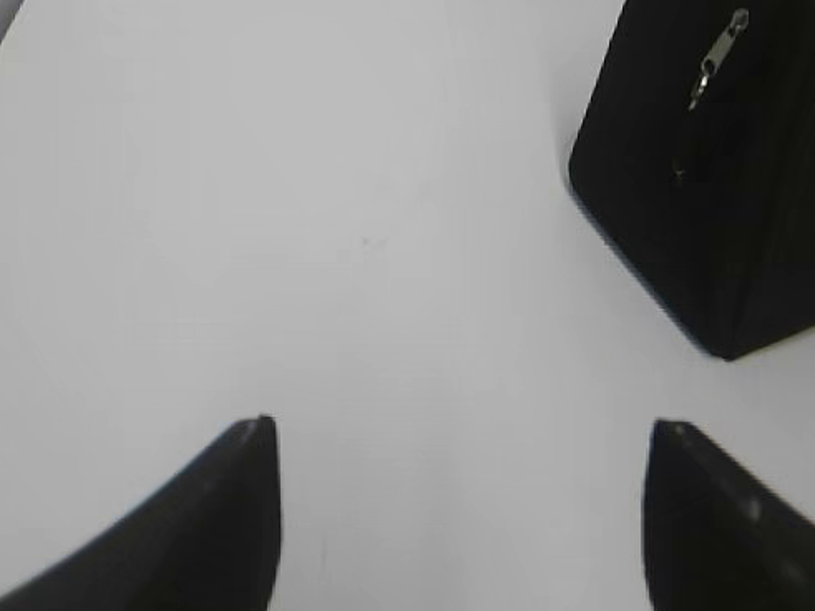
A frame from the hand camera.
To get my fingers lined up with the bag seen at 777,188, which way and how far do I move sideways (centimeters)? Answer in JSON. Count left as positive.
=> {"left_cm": -13.2}
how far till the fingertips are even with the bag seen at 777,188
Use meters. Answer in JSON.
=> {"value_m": 0.228}
